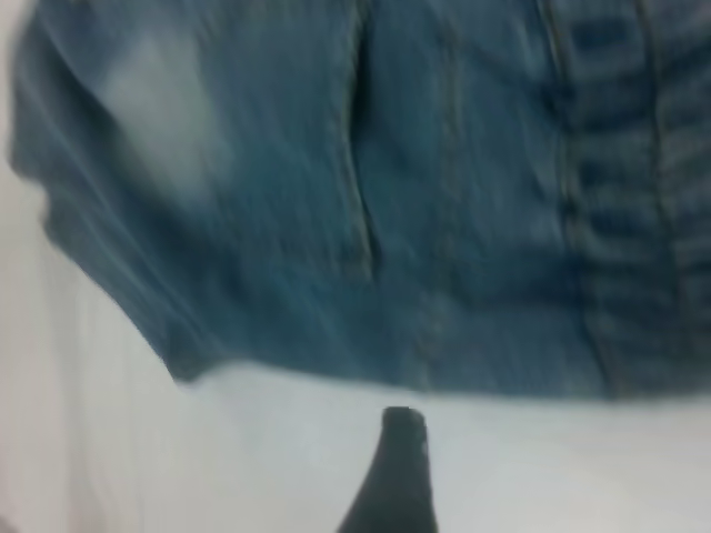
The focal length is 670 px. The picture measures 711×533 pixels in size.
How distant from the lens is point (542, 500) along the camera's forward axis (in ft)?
0.81

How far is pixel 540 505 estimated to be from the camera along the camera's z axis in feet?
0.82

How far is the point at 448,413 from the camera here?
0.28 m

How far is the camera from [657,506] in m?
0.21

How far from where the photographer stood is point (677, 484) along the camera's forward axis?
8.16 inches

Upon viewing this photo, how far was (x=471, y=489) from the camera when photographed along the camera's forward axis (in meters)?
0.28

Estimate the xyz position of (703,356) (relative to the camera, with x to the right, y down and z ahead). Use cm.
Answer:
(10.3, 2.5, 19.9)

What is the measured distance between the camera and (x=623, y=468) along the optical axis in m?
0.22

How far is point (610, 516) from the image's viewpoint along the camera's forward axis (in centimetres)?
22.5

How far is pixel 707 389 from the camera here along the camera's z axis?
0.20 meters
